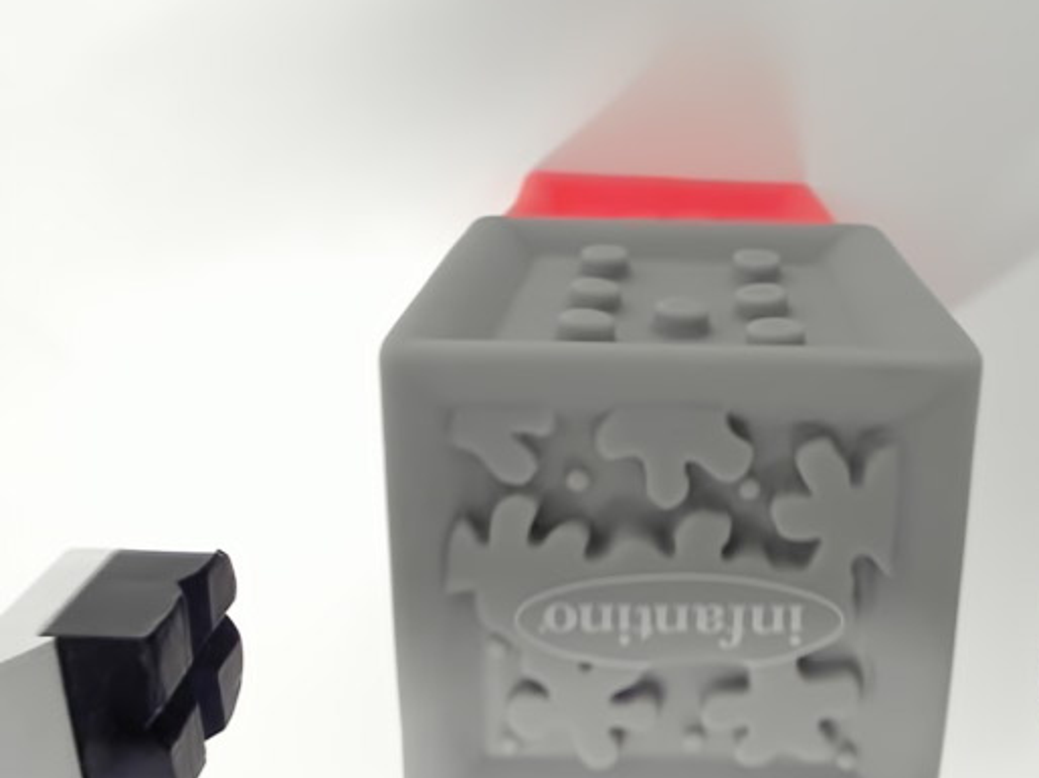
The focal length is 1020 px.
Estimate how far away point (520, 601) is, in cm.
10.2
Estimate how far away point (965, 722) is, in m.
0.231
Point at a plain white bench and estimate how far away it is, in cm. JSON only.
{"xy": [223, 130], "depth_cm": 19.3}
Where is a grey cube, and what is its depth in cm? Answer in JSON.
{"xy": [678, 514], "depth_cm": 10.2}
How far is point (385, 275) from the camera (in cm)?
20.1
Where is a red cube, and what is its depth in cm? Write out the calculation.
Location: (668, 199)
Endpoints: (518, 193), (817, 199)
Span in pixels = √((817 − 518)² + (199 − 193)²) = 299 px
Real span ≈ 5.5 cm
Distance from the camera = focal length × real span / span in pixels = 1020 × 5.5 / 299 = 18.8 cm
